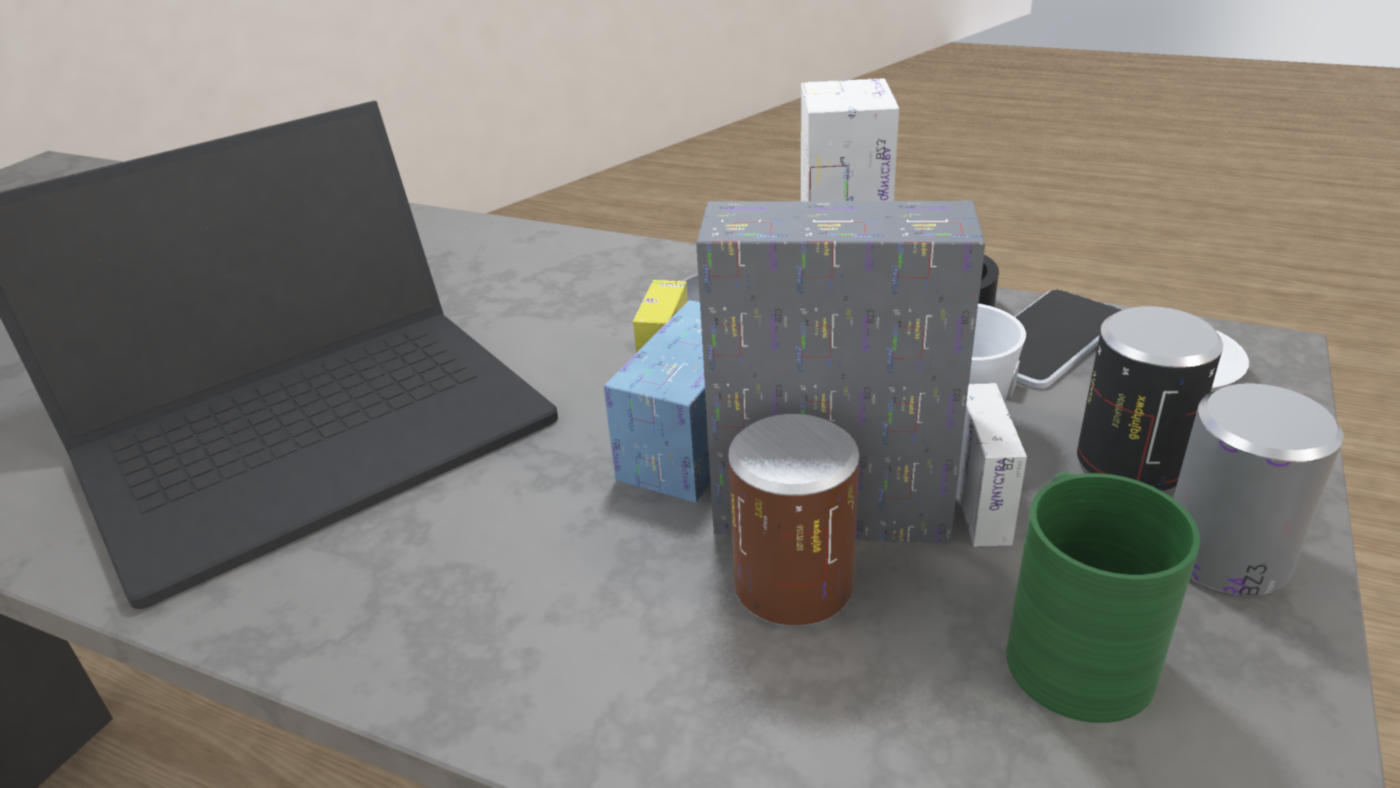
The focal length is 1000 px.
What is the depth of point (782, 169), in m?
3.70
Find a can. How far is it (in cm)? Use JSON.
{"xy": [1147, 393], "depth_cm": 63.6}
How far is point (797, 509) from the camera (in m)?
0.54
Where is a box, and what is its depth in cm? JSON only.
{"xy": [846, 342], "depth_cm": 57.6}
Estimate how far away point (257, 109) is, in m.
2.85
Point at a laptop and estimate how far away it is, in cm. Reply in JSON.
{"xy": [244, 344], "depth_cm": 83.2}
